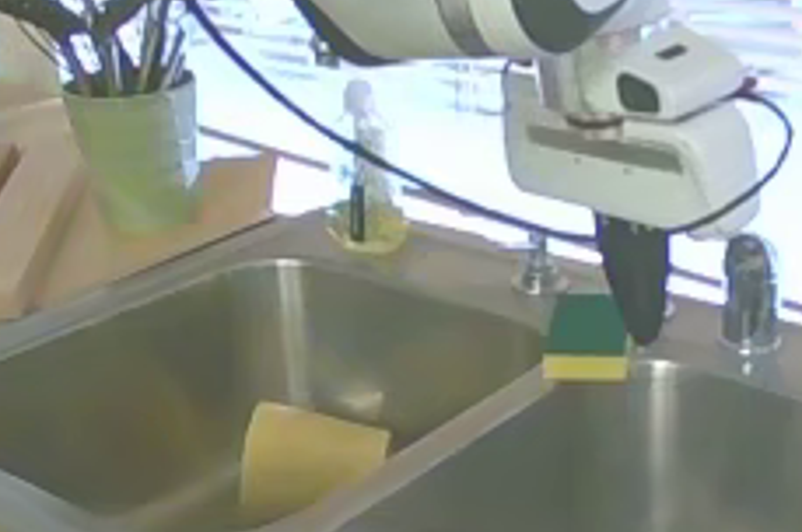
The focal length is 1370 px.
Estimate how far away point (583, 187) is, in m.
0.88
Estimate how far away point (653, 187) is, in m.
0.82
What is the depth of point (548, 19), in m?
0.70
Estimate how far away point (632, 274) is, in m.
0.89
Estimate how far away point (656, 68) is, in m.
0.78
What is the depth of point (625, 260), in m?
0.89
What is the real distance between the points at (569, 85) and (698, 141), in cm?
8.7
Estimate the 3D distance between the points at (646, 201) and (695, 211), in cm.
4.2
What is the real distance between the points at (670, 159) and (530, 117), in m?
0.12
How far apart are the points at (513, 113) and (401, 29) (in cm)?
17.5
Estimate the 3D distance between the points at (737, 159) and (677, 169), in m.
0.04
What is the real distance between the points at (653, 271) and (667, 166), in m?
0.10
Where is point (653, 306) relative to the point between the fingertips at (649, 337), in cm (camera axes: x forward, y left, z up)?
-2.2, -0.1, 2.1
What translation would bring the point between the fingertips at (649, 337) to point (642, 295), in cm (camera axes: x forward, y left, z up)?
-3.4, 0.6, 2.7
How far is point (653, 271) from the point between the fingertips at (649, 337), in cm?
5.7
